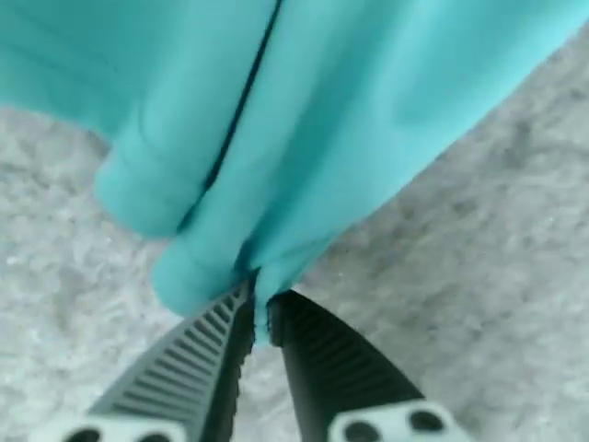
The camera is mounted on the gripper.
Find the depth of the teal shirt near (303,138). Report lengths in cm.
I'd estimate 11.9 centimetres.
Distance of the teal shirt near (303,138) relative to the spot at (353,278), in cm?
That's roughly 5.9 centimetres.
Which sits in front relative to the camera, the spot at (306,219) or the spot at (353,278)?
Looks like the spot at (306,219).
